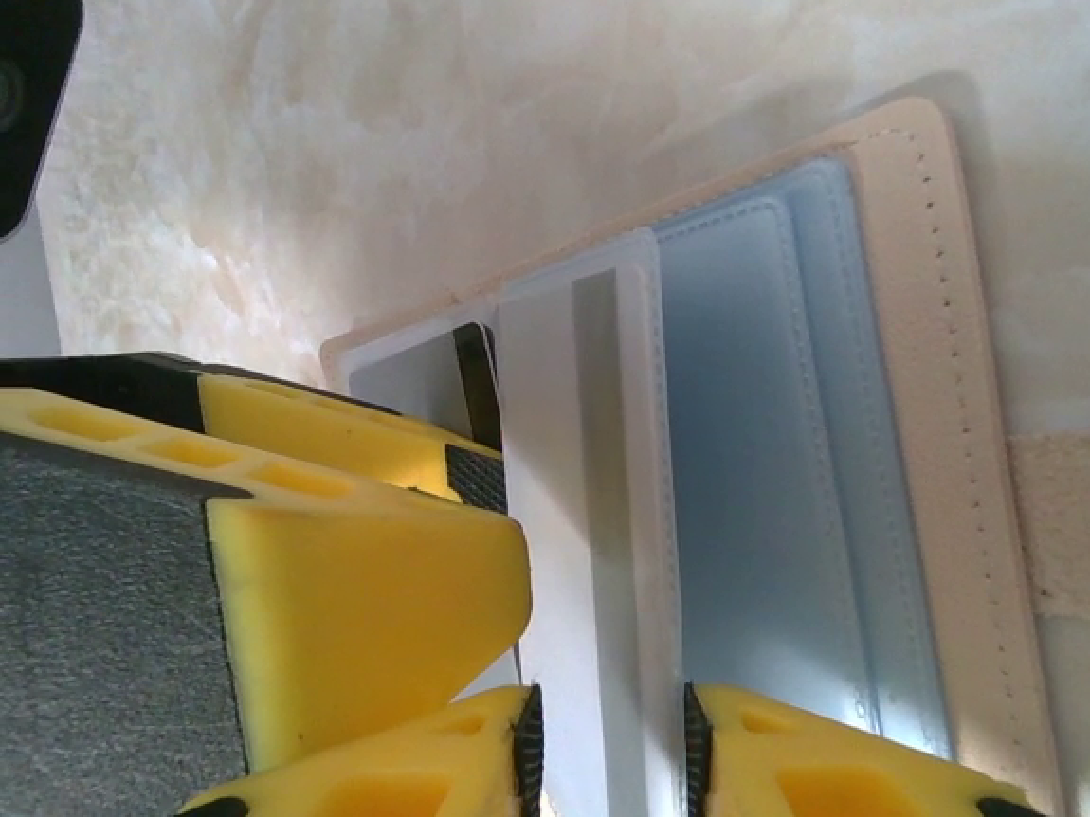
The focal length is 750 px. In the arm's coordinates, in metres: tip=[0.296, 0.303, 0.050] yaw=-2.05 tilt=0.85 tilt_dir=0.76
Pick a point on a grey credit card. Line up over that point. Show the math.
Grey credit card: pixel (603, 544)
Where the gripper would land: (653, 697)
Gap right in the picture ≈ -0.010 m
Gap up in the picture ≈ 0.020 m
Picture right, in the arm's axes = (cos(yaw), sin(yaw)) = (cos(-2.05), sin(-2.05)) = (-0.461, -0.887)
Picture up, in the arm's axes = (-sin(yaw), cos(yaw)) = (0.887, -0.461)
Move = gap right × picture right + gap up × picture up = -0.010 × (-0.461, -0.887) + 0.020 × (0.887, -0.461) = (0.022, 0.000) m
Goal = tip + move = (0.296, 0.303) + (0.022, 0.000) = (0.318, 0.303) m
Distance to move = √(0.022² + 0.000²) = 0.022 m
Lined up already (within 0.02 m)? 0.022 ≥ 0.02, so no
